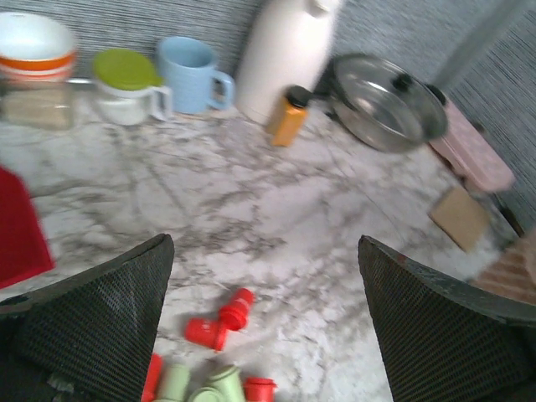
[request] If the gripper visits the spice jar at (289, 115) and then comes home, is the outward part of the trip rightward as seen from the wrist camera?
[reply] Yes.
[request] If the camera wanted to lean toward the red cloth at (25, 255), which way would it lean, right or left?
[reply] Left.
